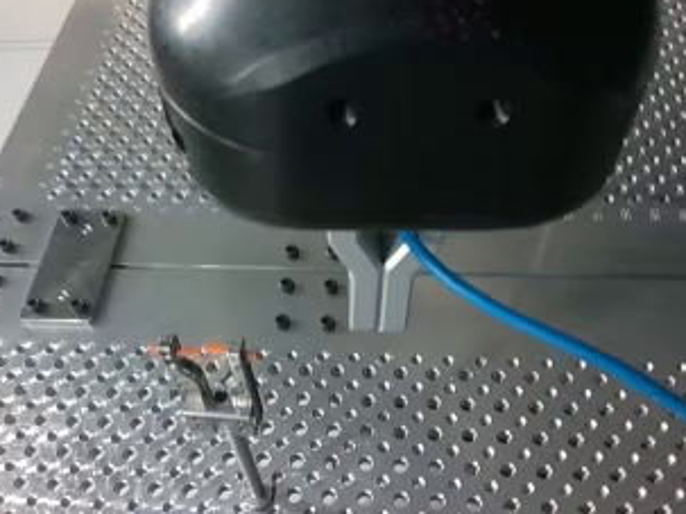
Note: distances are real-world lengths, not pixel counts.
Between the spot at (127, 270) and the spot at (585, 490), the distance is 13.0 inches.
Depth-wise, of the spot at (501, 392) and the spot at (127, 270), the nearer is the spot at (501, 392).
In camera coordinates, the spot at (601, 404) has a depth of 16.2 inches.
The spot at (202, 272) appears at a camera distance of 19.1 inches.
The estimated depth of the spot at (100, 261) from the camera is 19.3 inches.
